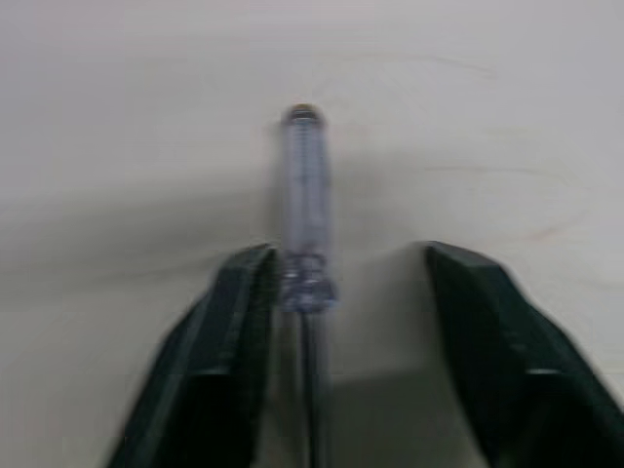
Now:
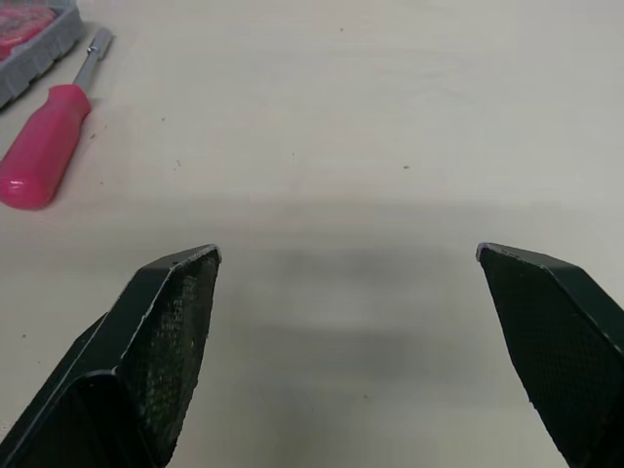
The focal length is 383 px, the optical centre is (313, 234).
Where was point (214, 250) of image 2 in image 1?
on the gripper
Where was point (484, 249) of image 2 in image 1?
on the gripper
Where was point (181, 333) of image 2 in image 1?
on the gripper
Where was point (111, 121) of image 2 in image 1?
out of view
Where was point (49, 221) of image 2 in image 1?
out of view
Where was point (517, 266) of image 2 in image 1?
on the gripper
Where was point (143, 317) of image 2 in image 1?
on the gripper
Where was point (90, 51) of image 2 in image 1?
out of view
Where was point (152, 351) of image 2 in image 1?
on the gripper
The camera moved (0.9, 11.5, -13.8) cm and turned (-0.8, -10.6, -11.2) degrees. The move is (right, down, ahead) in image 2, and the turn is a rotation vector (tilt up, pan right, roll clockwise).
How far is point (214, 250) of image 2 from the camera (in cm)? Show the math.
Match in image 1: it moves with the camera, so can't triangulate
Estimated depth ≈ 9.9 cm
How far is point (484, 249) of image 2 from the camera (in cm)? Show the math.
Match in image 1: it moves with the camera, so can't triangulate
Estimated depth ≈ 9.7 cm
